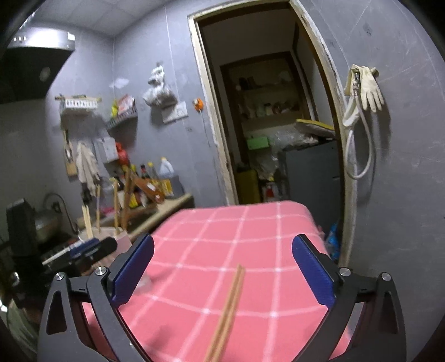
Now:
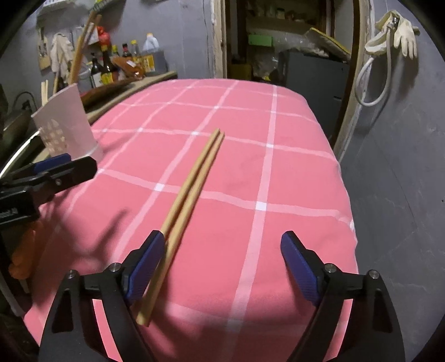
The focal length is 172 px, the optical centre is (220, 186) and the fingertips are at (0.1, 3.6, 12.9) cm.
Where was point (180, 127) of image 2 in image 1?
[210, 264]
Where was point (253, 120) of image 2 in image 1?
[264, 249]
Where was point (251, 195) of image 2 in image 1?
[267, 308]
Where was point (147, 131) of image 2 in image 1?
[186, 267]
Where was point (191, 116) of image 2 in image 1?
[217, 253]
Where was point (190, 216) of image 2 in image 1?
[230, 329]
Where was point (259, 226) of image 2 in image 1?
[274, 326]
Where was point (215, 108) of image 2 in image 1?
[234, 243]
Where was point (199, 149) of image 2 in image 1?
[229, 283]
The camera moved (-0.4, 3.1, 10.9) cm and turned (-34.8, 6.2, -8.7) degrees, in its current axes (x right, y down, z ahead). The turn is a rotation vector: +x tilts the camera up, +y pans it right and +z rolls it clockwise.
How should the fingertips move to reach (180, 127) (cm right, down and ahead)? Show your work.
Same point in image 1: (210, 264)
Lens distortion: too large to triangulate
Depth ≈ 25.6 cm
Right of the camera ≈ -6.4 cm
Down from the camera ≈ -9.2 cm
From the fingertips = (right, down, depth) − fingertips = (-6.4, -9.2, 25.6) − (0.1, 3.6, 12.9) = (-6.5, -12.8, 12.7) cm
Between the fingers? no
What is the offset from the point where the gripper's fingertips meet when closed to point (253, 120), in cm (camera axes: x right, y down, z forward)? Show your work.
Same point in image 1: (264, 249)
Lens distortion: too large to triangulate
Depth ≈ 26.2 cm
Right of the camera ≈ 5.3 cm
Down from the camera ≈ -10.6 cm
From the fingertips = (right, down, depth) − fingertips = (5.3, -10.6, 26.2) − (0.1, 3.6, 12.9) = (5.2, -14.2, 13.3) cm
Between the fingers? no
